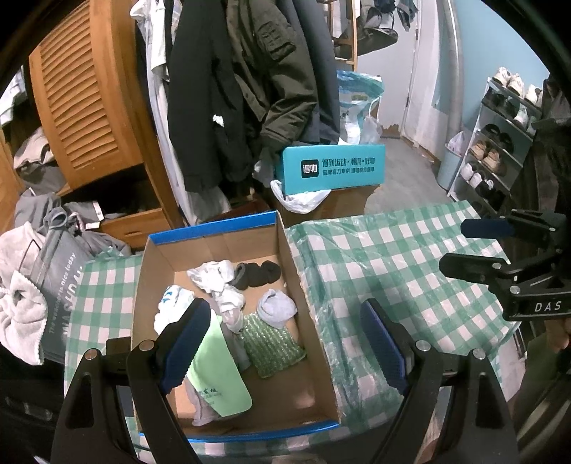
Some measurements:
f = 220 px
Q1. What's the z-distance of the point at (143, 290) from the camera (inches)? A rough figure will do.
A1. 11 in

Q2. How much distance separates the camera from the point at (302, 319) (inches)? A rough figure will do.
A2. 11 in

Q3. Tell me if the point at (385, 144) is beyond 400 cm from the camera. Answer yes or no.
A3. no

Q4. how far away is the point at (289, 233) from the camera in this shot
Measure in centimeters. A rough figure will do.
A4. 44 cm

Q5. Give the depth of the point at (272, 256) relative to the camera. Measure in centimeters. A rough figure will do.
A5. 42 cm

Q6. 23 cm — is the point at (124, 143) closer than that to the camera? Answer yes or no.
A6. no

